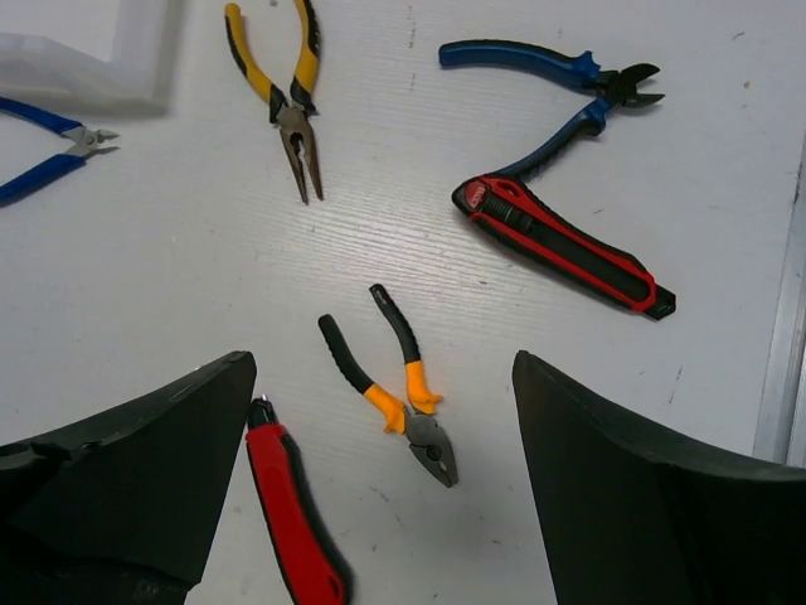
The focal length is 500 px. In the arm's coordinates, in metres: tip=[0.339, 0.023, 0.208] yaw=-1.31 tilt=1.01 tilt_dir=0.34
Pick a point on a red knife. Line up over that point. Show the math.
Red knife: at (296, 517)
Going straight down, the gripper lands at: (425, 366)
Gap right in the picture ≈ -0.084 m
Gap up in the picture ≈ -0.101 m
Picture right, in the arm's axes = (cos(yaw), sin(yaw)) = (cos(-1.31), sin(-1.31)) = (0.258, -0.966)
Picture up, in the arm's axes = (-sin(yaw), cos(yaw)) = (0.966, 0.258)
Move = gap right × picture right + gap up × picture up = -0.084 × (0.258, -0.966) + (-0.101) × (0.966, 0.258) = (-0.119, 0.055) m
Goal = tip + move = (0.339, 0.023) + (-0.119, 0.055) = (0.220, 0.078) m
Distance to move = √((-0.119)² + 0.055²) = 0.131 m
Lined up before the move (within 0.02 m)? 0.131 ≥ 0.02, so no
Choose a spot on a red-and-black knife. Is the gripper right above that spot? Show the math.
Red-and-black knife: at (567, 246)
Going straight down, the gripper lands at: (425, 366)
Gap right in the picture ≈ 0.091 m
Gap up in the picture ≈ 0.077 m
Picture right, in the arm's axes = (cos(yaw), sin(yaw)) = (cos(-1.31), sin(-1.31)) = (0.258, -0.966)
Picture up, in the arm's axes = (-sin(yaw), cos(yaw)) = (0.966, 0.258)
Move = gap right × picture right + gap up × picture up = 0.091 × (0.258, -0.966) + 0.077 × (0.966, 0.258) = (0.098, -0.068) m
Goal = tip + move = (0.339, 0.023) + (0.098, -0.068) = (0.437, -0.045) m
Distance to move = √(0.098² + (-0.068)²) = 0.119 m
Lined up (within 0.02 m)? 0.119 ≥ 0.02, so no
